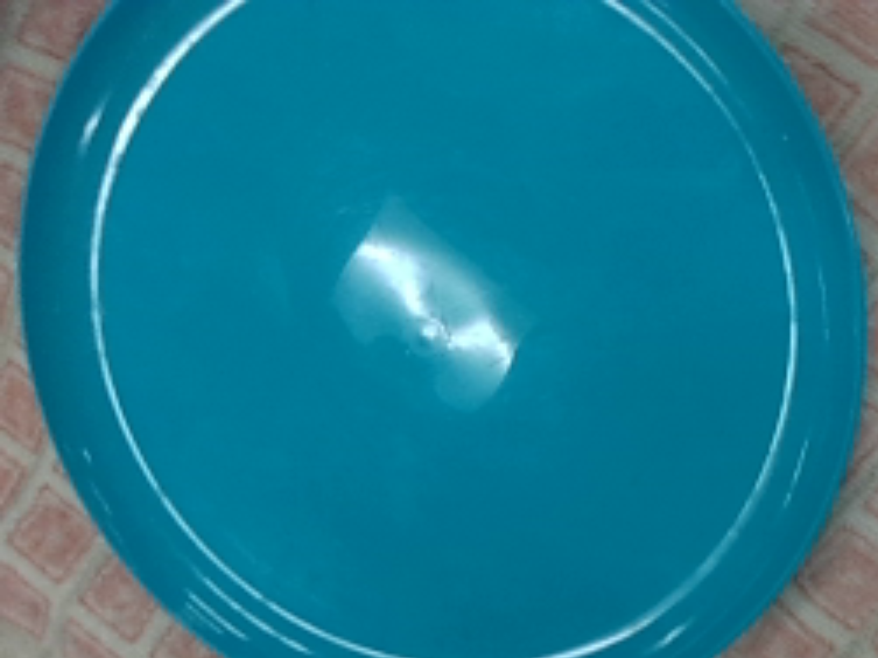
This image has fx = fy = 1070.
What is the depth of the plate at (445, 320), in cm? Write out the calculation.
True size: about 17.6 cm
Opposite edges: (33, 367), (862, 367)
Size in the image = 862 - 33 = 829 px
Distance from the camera = focal length * true size / size in the image = 1070 * 17.6 / 829 = 22.7 cm
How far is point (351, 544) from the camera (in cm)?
23.8
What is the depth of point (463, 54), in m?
0.209
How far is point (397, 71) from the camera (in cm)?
21.2
